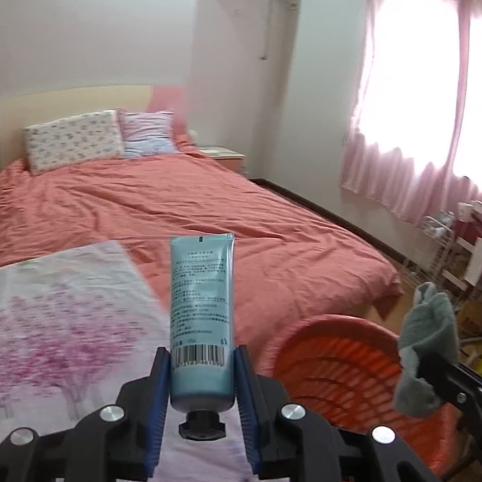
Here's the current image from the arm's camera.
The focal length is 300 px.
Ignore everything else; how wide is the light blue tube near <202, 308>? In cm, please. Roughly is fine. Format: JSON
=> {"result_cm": 3}
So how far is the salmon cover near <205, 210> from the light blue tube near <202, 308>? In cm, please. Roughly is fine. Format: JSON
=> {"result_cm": 124}
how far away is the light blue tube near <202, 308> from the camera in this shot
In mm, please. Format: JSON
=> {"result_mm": 131}
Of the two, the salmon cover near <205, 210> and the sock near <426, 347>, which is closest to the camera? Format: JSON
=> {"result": "sock"}
